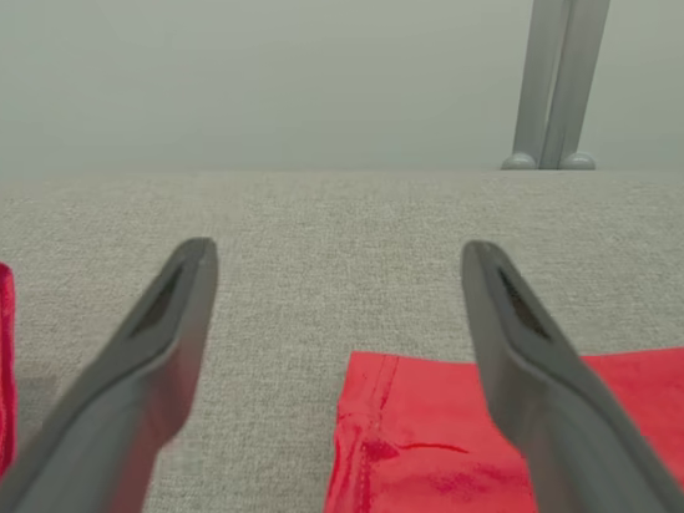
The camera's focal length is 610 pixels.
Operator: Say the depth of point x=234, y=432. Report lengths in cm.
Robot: 22.7
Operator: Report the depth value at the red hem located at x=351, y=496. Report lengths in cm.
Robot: 17.0
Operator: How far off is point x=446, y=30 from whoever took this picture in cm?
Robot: 63.6
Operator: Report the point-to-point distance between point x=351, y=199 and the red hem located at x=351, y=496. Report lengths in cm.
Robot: 22.7
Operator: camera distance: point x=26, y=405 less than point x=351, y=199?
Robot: Yes.
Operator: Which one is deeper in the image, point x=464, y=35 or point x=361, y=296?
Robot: point x=464, y=35
